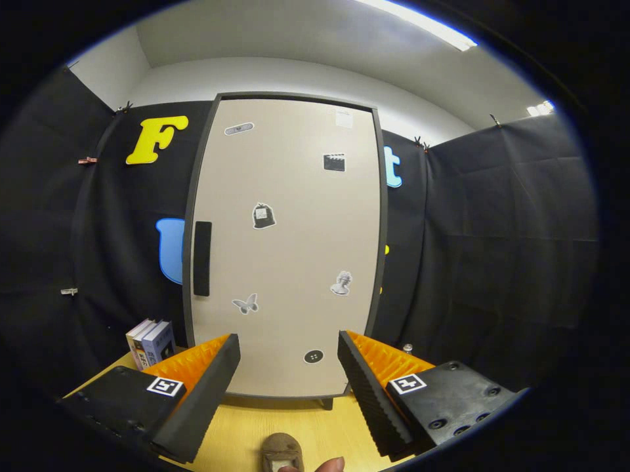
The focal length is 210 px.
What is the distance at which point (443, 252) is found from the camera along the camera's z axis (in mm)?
1003

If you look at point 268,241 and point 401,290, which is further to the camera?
point 401,290

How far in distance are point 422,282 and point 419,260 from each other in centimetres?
14.5

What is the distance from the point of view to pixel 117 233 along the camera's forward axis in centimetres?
65.3

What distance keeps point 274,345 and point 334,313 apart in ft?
0.44

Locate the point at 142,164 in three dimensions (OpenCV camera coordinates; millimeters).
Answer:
(-786, -400, 710)

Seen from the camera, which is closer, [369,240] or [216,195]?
[216,195]

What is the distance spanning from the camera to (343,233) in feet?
1.26

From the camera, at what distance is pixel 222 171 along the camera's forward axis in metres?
0.34

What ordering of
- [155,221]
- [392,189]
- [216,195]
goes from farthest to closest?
[392,189] > [155,221] > [216,195]

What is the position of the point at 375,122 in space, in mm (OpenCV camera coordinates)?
(145, -296, 413)

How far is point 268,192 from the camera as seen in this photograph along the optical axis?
1.180 feet

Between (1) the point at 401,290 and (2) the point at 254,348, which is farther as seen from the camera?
(1) the point at 401,290

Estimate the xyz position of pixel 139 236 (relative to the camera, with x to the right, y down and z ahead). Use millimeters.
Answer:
(-757, -8, 710)

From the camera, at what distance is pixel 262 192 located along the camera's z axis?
357mm

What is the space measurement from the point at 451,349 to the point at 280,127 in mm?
1217

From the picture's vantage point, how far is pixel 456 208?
0.96 m

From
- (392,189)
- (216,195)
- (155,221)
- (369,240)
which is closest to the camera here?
(216,195)

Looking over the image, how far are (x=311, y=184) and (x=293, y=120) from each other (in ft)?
0.55

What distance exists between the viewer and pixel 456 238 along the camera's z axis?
0.94 meters

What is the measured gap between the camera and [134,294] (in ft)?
2.20

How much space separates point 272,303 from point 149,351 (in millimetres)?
431

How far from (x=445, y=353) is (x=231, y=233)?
115.0 cm
